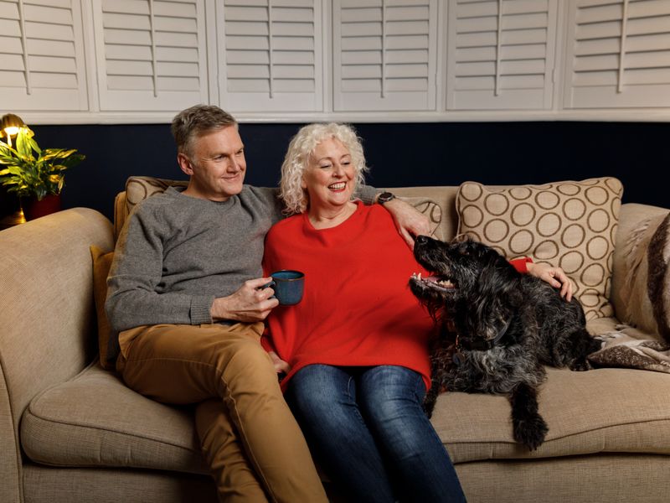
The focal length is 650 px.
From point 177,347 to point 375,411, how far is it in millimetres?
589

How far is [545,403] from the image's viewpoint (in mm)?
1877

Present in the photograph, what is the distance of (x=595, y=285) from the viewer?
8.40 feet

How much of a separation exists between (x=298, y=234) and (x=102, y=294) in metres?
0.72

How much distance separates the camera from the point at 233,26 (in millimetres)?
3812

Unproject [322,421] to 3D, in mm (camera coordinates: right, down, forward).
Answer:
(-35, 452, 1730)

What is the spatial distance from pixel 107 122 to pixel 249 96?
0.83m

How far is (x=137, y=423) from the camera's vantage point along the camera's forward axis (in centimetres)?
181

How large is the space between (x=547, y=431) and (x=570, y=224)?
1.02m

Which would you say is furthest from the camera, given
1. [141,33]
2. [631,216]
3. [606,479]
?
[141,33]

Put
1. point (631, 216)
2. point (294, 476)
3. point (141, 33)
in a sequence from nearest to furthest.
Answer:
point (294, 476) → point (631, 216) → point (141, 33)

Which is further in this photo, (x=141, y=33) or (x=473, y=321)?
(x=141, y=33)

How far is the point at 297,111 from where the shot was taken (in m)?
3.97

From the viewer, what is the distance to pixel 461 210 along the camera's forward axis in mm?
2598

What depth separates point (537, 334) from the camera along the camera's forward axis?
210 centimetres

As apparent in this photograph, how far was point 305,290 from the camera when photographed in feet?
6.93

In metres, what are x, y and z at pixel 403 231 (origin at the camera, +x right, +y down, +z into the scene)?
(0.23, -0.07, 2.22)

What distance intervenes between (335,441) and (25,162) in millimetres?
2044

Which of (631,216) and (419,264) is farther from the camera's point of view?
(631,216)

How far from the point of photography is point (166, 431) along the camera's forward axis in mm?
1800

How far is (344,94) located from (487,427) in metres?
2.65

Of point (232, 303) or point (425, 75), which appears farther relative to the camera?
point (425, 75)

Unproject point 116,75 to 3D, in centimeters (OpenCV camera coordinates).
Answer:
(-124, -100, 368)
